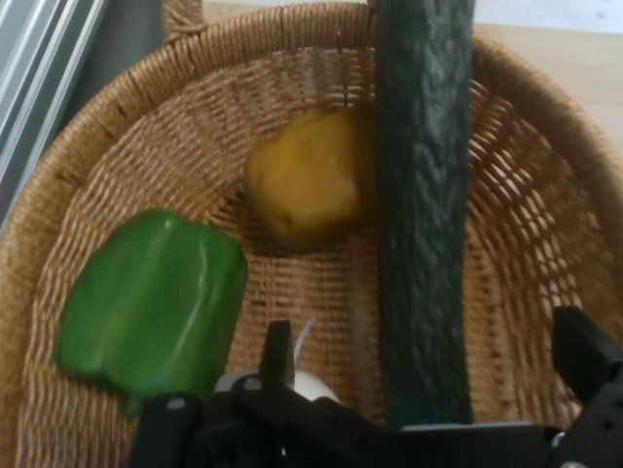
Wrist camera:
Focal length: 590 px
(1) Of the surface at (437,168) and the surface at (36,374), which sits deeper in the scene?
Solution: the surface at (36,374)
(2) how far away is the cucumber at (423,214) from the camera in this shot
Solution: 210 millimetres
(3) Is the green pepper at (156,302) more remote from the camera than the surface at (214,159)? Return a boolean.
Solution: false
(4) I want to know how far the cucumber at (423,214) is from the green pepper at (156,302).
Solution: 114 millimetres
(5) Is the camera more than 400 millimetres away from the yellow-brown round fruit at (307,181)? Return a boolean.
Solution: false
